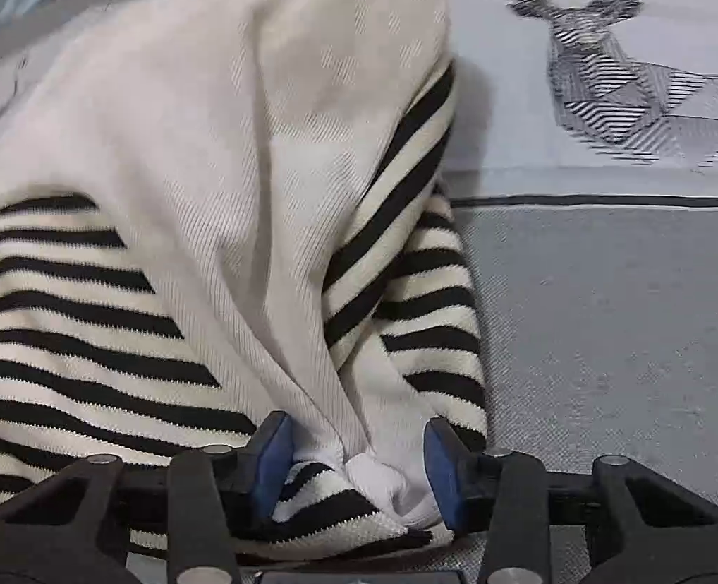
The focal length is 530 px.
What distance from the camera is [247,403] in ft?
0.480

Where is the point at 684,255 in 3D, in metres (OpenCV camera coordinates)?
(0.121, -0.014, 0.171)

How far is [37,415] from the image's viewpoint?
153 mm

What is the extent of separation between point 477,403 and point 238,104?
13.1 cm

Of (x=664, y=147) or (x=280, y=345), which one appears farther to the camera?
(x=664, y=147)

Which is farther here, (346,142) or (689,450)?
(346,142)

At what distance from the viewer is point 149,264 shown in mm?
163

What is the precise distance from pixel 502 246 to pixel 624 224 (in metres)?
0.050

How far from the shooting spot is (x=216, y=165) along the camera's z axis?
0.560 ft

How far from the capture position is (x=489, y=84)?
239mm

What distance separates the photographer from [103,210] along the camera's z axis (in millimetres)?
178

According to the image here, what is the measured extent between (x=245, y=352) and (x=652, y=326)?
5.35 inches

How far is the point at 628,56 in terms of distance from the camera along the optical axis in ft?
0.728

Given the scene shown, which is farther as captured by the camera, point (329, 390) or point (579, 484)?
point (329, 390)

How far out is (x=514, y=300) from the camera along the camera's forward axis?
7.31 inches

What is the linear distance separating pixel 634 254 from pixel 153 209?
0.564ft

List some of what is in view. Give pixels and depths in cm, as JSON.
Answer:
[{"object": "bed", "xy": [683, 325], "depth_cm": 16.0}]

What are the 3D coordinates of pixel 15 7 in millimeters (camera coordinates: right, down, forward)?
(-580, -486, 658)
